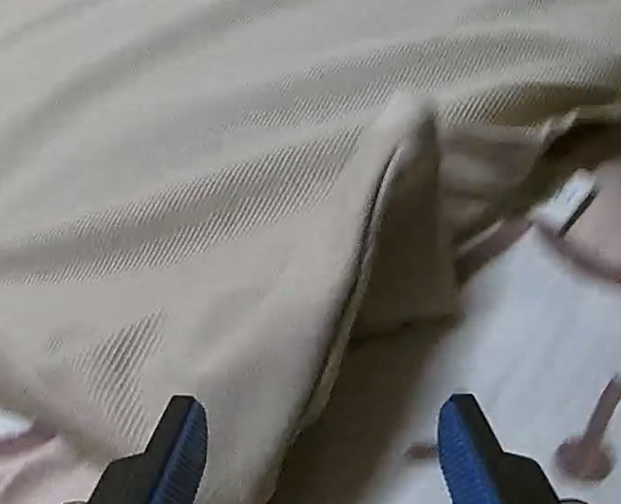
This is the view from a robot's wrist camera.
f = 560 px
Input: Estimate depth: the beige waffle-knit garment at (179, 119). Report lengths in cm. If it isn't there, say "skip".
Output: about 30.0 centimetres
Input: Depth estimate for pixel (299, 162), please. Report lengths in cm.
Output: about 26.5 centimetres
